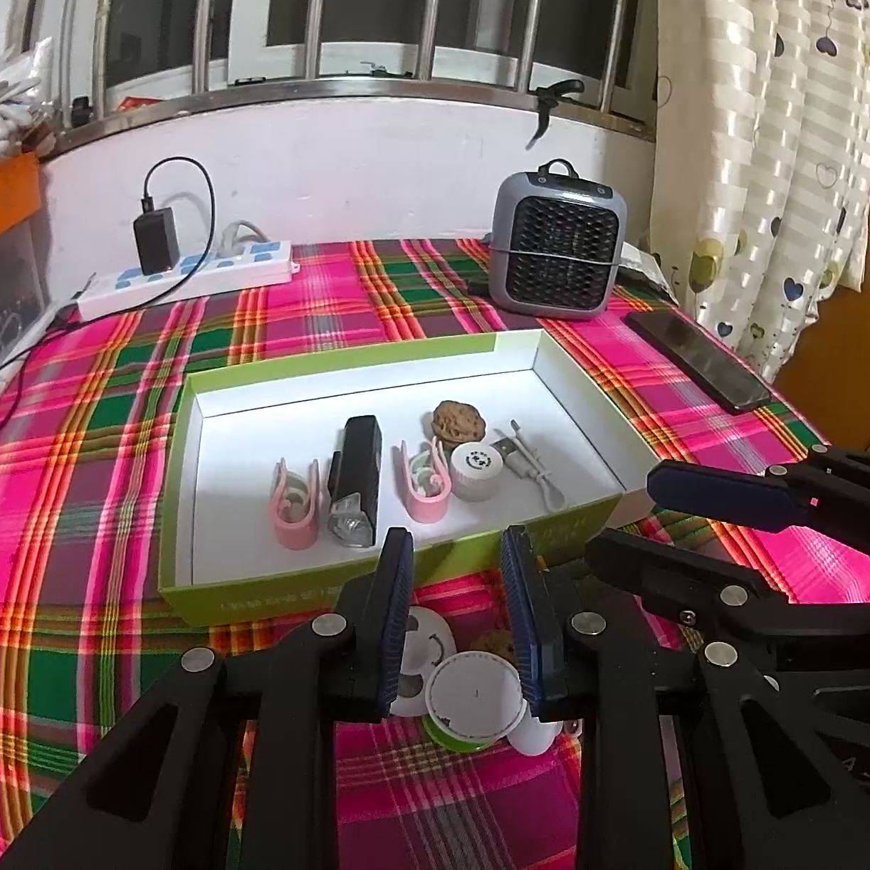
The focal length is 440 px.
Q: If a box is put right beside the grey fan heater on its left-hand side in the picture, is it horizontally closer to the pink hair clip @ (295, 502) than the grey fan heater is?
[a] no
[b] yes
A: [b] yes
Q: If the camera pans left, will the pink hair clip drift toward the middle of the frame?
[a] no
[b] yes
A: [b] yes
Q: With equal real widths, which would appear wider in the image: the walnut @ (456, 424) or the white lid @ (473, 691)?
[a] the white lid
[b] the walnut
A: [a] the white lid
